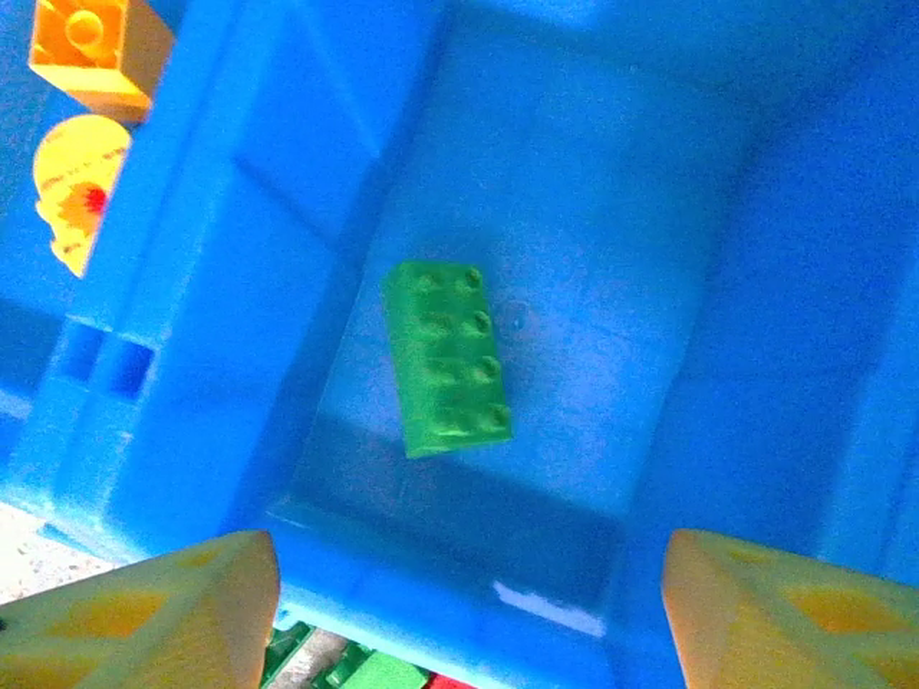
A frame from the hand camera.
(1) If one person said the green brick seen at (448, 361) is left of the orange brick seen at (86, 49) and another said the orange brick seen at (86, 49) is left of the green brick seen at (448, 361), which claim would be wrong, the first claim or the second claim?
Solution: the first claim
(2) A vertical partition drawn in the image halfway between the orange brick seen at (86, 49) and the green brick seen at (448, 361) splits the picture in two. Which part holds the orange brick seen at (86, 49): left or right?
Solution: left
